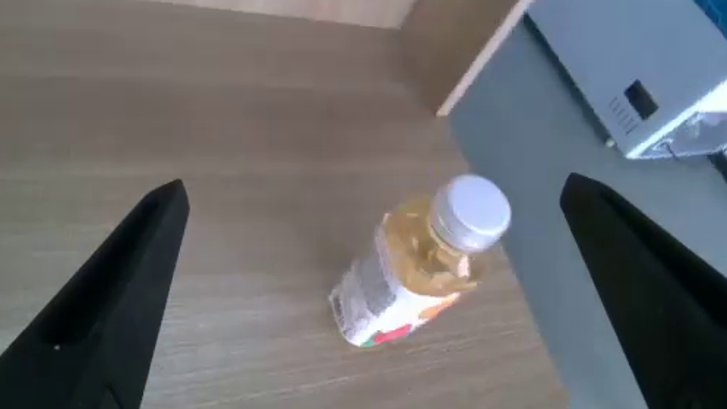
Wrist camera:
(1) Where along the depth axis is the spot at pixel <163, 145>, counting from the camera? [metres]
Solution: Its depth is about 0.406 m.
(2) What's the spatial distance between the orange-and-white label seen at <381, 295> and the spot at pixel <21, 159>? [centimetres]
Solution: My estimate is 29.1 cm.
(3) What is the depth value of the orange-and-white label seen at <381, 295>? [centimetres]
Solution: I'd say 31.5 cm.
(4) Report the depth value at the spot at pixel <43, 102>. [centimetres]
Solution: The camera is 37.9 cm from the spot at pixel <43, 102>.
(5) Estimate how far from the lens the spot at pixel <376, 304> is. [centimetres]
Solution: Maybe 32.3 cm.
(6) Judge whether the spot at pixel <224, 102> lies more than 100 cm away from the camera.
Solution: no
